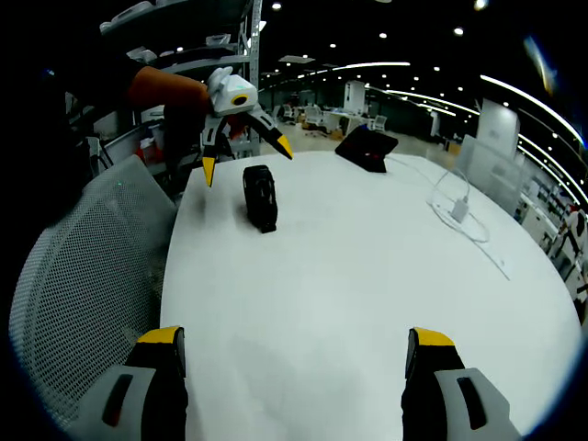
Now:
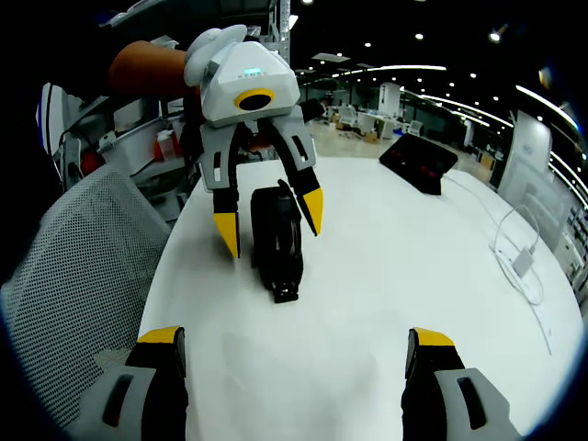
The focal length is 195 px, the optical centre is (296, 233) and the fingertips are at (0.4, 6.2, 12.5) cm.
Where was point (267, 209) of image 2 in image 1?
[254, 177]
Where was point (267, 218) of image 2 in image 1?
[254, 182]
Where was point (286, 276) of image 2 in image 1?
[265, 219]
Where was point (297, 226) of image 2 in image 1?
[272, 185]
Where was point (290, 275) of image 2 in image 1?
[268, 218]
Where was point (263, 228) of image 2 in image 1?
[251, 187]
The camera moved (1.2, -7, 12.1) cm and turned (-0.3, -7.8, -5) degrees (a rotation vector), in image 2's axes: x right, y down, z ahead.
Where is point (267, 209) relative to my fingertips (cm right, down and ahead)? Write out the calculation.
Match in image 1: (254, 177)
Lens distortion: too large to triangulate
Estimated depth ≈ 17.8 cm
Right of the camera = (x - centre x) · depth / focal length = (267 - 296) · 17.8 / 195 = -2.6 cm
Down from the camera = (y - centre y) · depth / focal length = (209 - 233) · 17.8 / 195 = -2.2 cm
From the fingertips = (right, down, depth) - fingertips = (-2.6, -2.2, 17.8) - (0.4, 6.2, 12.5) = (-3.0, -8.4, 5.3) cm
Is that point where the fingertips would close? no
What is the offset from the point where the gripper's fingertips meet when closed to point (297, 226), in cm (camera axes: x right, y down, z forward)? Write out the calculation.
Match in image 1: (272, 185)
Lens distortion: small
Corrected for the turn = (272, 185) rotated by (0.3, 7.8, 5) degrees = (303, 183)
Parallax in y = 183 - 226 = -43 px
Pixels from centre = 183 - 233 = -50 px
Depth = (focal length · move down - pixels from centre · move ahead) / parallax = (195 · (-7) - (-50) · 12.1) / (-43) = (-1365 - (-605)) / (-43) = -760 / (-43) = 17.7 cm
Right of the camera = (x - centre x) · depth / focal length = (297 - 296) · 17.7 / 195 = 0.1 cm
Down from the camera = (y - centre y) · depth / focal length = (226 - 233) · 17.7 / 195 = -0.6 cm
From the fingertips = (right, down, depth) - fingertips = (0.1, -0.6, 17.7) - (0.4, 6.2, 12.5) = (-0.3, -6.8, 5.2) cm
Is that point where the fingertips would close? no
